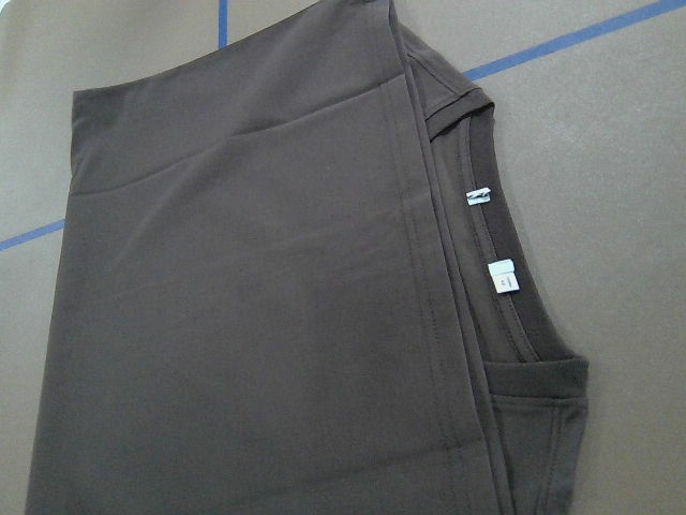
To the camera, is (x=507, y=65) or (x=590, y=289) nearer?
(x=590, y=289)

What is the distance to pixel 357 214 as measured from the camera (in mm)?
333

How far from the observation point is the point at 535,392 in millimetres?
250

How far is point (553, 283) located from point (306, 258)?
156mm

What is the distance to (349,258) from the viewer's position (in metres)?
0.323

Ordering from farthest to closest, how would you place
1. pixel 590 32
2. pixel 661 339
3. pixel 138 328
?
1. pixel 138 328
2. pixel 590 32
3. pixel 661 339

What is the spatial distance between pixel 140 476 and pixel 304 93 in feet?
0.989

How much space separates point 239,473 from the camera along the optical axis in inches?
11.64

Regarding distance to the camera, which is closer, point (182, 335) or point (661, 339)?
point (661, 339)

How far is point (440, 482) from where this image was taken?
252 mm

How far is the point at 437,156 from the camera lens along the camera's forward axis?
32.7 centimetres

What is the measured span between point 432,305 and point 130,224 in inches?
10.71

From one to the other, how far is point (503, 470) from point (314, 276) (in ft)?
0.521

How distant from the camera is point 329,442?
28.1cm

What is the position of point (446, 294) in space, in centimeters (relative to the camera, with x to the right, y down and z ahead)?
(5.9, 2.2, 28.7)

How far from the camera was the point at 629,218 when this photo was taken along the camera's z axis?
0.266 meters

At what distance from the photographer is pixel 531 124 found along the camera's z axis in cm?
31.0

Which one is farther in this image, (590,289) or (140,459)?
(140,459)

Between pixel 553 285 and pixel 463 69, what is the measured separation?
0.555 ft

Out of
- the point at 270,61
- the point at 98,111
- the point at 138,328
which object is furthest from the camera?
the point at 98,111

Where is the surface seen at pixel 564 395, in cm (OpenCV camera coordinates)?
(10.8, 6.8, 24.3)

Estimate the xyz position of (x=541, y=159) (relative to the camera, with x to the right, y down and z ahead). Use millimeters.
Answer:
(119, -58, 298)

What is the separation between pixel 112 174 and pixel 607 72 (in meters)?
0.406
